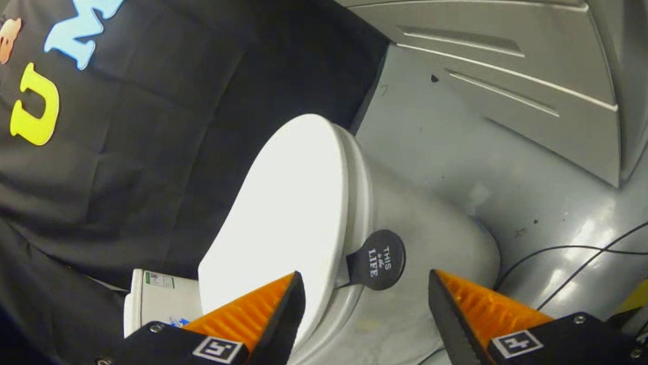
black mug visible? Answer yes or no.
No
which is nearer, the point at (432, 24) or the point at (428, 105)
The point at (432, 24)
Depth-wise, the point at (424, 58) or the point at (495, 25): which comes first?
The point at (495, 25)
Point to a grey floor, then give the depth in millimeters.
(545, 196), 381 mm
